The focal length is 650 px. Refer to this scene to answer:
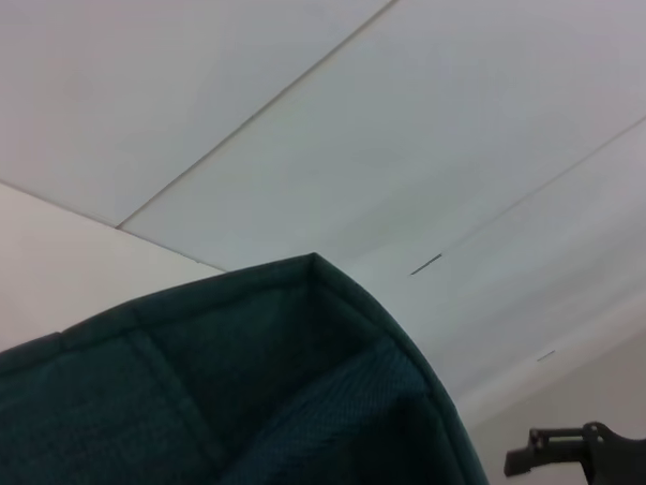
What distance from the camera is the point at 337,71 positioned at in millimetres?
448

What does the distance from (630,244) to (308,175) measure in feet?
2.195

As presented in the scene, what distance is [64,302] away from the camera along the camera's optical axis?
1.305 ft

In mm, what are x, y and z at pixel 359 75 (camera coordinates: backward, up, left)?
(-460, 117, -25)

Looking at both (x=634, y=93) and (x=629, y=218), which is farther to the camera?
(x=629, y=218)

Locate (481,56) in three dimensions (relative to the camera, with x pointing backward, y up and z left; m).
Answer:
(-0.496, 0.140, -0.119)

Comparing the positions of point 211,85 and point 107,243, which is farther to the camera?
point 107,243

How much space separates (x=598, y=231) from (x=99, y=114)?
71.5 cm

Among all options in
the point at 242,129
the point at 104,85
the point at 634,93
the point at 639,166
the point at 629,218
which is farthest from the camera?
the point at 629,218

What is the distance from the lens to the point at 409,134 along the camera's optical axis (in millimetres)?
539

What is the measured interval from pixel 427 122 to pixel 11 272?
1.085 feet

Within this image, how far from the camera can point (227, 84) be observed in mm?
418

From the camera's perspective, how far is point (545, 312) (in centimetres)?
111.4

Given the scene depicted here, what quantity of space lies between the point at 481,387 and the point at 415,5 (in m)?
1.083

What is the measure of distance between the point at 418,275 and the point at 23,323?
503 mm

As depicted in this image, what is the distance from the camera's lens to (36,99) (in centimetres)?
37.1

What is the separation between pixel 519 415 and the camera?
167.6 cm

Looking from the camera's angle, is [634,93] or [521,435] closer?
[634,93]

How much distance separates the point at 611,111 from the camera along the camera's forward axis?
25.31 inches

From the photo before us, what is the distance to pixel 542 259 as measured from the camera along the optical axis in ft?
2.956

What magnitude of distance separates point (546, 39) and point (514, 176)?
0.604ft

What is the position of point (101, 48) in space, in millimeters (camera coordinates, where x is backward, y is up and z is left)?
(-362, 107, 122)

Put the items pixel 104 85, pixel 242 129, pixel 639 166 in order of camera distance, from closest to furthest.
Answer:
pixel 104 85 → pixel 242 129 → pixel 639 166
